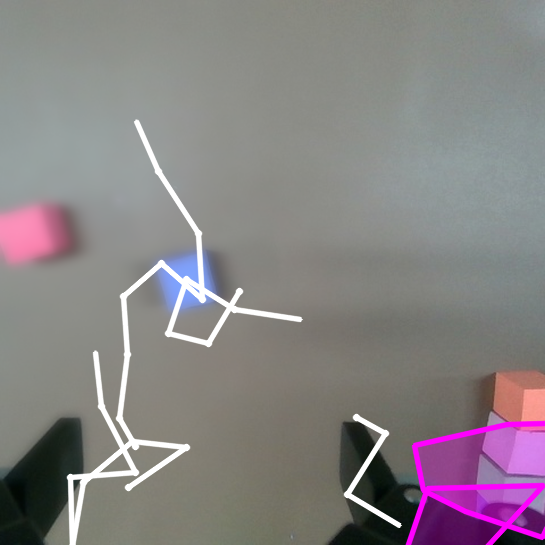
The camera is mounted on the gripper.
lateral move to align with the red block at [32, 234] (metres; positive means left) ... +0.24
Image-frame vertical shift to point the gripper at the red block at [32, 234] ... up
